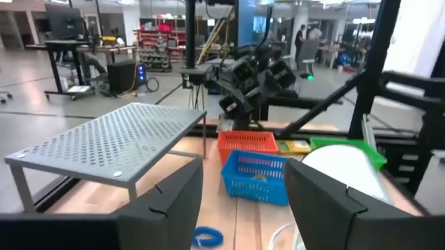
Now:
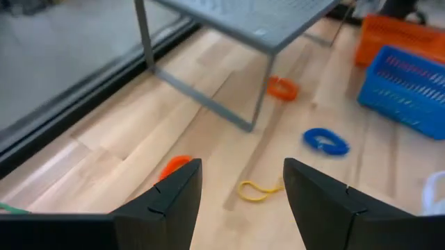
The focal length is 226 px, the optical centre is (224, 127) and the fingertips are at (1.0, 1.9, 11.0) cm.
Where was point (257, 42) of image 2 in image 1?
[116, 181]
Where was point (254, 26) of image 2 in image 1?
[112, 170]
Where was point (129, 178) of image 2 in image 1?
out of view
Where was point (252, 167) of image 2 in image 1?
out of view
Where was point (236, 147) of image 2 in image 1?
out of view
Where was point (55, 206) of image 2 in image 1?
out of view
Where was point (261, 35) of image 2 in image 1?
[118, 175]
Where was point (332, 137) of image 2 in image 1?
[209, 231]
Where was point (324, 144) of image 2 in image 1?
[203, 240]
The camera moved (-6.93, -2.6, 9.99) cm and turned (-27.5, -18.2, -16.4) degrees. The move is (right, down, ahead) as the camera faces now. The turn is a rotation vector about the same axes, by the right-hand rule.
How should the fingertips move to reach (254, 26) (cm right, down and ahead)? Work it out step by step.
In image 1: (112, 170)
Lens distortion: small
Corrected for the turn = (112, 170) rotated by (27.5, 18.2, 16.4) degrees = (197, 38)
Parallax in x = 197 - 254 = -57 px
Pixels from centre = 197 - 224 = -27 px
Depth = (focal length · move right - pixels from centre · move ahead) / parallax = (226 · (-6.93) - (-27) · 9.99) / (-57) = (-1566.18 - (-269.73)) / (-57) = -1296.45 / (-57) = 22.7 cm
Right of the camera = (x - centre x) · depth / focal length = (254 - 224) · 22.7 / 226 = 3.0 cm
Down from the camera = (y - centre y) · depth / focal length = (26 - 127) · 22.7 / 226 = -10.1 cm
Offset = (right, down, depth) - fingertips = (3.0, -10.1, 22.7) - (1.0, 1.9, 11.0) = (2.0, -12.0, 11.7) cm
Between the fingers? no
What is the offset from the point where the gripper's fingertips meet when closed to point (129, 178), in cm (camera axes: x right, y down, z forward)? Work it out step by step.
In image 1: out of view, so can't triangulate
Depth by eye ≈ 26.1 cm
Right of the camera = (x - centre x) · depth / focal length = (129 - 224) · 26.1 / 226 = -11.0 cm
Down from the camera = (y - centre y) · depth / focal length = (178 - 127) · 26.1 / 226 = 5.9 cm
Offset = (right, down, depth) - fingertips = (-11.0, 5.9, 26.1) - (1.0, 1.9, 11.0) = (-12.0, 4.0, 15.1) cm
Between the fingers? no
